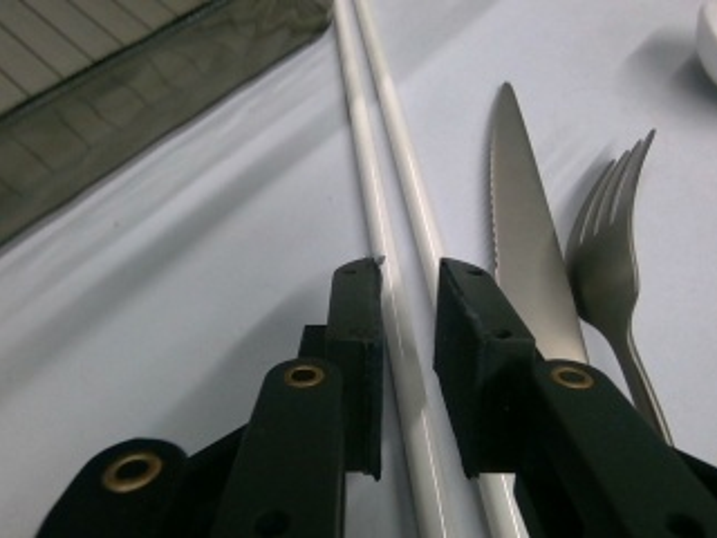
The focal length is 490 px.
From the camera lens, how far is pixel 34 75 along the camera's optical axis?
0.472ft

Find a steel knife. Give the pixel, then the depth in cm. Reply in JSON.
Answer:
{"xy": [525, 225], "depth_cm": 13.8}

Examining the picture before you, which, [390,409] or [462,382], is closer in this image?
[462,382]

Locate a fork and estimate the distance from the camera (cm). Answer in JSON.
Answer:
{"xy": [608, 240], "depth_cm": 12.3}

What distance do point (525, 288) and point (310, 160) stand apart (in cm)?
7.1

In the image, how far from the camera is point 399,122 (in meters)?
0.150

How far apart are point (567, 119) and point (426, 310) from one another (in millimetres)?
93

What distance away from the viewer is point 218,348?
4.61 inches

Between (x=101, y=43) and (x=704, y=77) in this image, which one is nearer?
(x=101, y=43)

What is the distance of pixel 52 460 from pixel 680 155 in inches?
7.73

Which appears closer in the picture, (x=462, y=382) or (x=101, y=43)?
(x=462, y=382)

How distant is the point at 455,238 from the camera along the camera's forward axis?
0.448ft

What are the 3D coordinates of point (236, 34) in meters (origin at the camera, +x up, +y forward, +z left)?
(0.063, 0.131, 0.033)

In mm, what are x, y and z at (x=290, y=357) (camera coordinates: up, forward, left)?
(-21, 118, 16)

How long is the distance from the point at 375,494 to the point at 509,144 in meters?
0.107

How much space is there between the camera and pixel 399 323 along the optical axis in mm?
109

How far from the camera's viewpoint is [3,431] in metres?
0.105

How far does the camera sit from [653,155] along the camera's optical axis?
157 mm

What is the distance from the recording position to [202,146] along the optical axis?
141 mm
